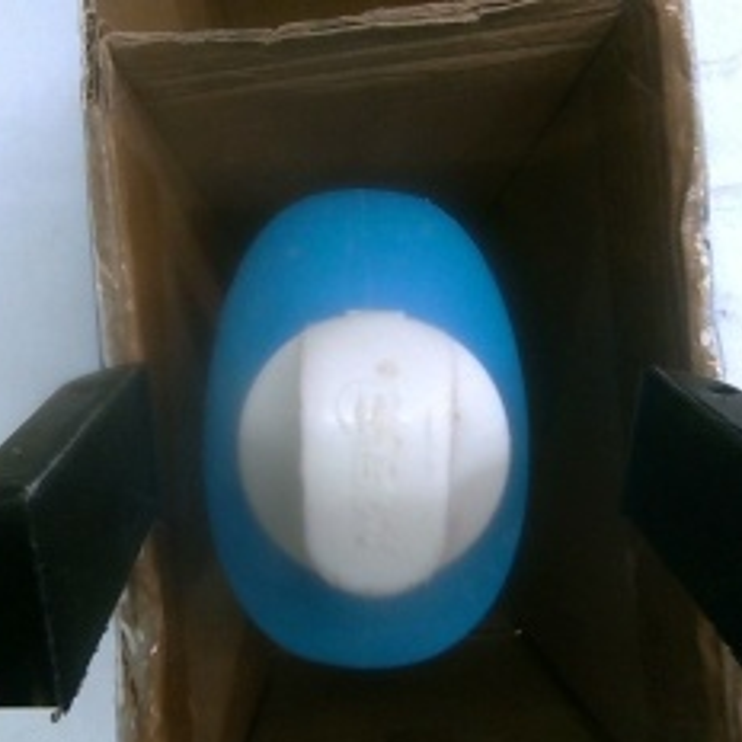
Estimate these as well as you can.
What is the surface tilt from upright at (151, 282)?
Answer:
2 deg
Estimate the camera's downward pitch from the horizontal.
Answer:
84 deg
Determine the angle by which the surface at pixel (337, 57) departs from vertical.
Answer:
0 deg
